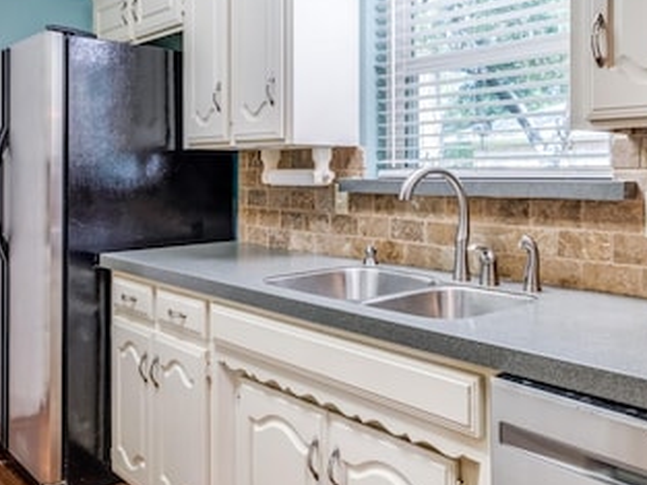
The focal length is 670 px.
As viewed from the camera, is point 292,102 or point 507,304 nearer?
point 507,304

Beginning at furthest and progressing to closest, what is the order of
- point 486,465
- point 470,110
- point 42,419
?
point 42,419 → point 470,110 → point 486,465

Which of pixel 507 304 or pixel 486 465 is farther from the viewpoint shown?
pixel 507 304

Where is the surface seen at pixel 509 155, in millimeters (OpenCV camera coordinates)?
(569, -268, 2023)

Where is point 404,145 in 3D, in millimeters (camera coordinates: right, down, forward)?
(290, -352, 2381)

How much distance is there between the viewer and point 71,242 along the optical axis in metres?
2.47

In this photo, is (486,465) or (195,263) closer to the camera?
(486,465)

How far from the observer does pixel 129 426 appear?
8.24ft

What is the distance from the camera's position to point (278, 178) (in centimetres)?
249

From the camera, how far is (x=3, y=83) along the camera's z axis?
8.80ft

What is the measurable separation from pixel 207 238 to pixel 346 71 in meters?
0.97

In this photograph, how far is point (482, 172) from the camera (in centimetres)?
210

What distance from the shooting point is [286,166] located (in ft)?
8.82

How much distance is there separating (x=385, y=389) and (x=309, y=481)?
0.42m

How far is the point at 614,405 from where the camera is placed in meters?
1.08

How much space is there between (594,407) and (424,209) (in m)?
1.12

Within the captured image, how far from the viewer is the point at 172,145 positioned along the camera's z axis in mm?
2734

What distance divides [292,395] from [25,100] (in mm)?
1579

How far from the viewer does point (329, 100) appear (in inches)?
91.0

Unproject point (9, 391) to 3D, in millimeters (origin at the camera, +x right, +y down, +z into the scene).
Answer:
(-1250, 582, 2800)

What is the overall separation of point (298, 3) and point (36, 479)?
1986mm

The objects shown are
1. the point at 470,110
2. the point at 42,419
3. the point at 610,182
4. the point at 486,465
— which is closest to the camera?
the point at 486,465

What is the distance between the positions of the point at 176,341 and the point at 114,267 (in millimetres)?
463
